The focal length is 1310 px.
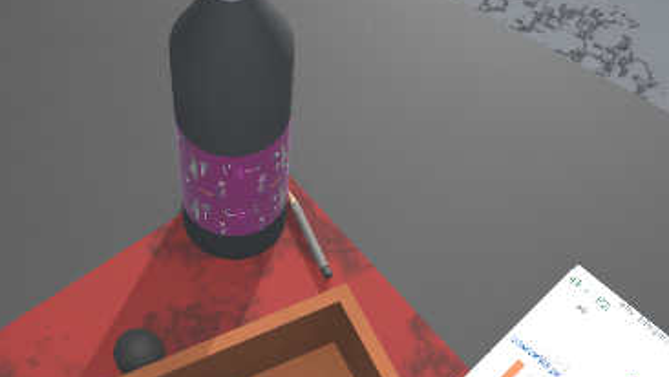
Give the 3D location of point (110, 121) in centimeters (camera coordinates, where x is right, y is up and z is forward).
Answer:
(-19.8, 5.9, 116.1)

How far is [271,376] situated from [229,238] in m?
0.117

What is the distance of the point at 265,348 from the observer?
3.286 ft

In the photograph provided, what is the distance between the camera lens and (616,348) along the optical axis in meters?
1.058

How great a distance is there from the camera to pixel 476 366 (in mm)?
1043

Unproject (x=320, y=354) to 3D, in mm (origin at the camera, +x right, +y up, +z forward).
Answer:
(-11, -133, 1048)

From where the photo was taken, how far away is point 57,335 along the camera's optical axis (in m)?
1.046

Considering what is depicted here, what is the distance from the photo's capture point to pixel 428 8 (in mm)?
1249

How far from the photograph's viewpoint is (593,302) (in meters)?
1.079

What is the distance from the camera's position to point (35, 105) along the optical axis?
116.5cm

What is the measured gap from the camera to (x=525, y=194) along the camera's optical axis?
114.5 cm
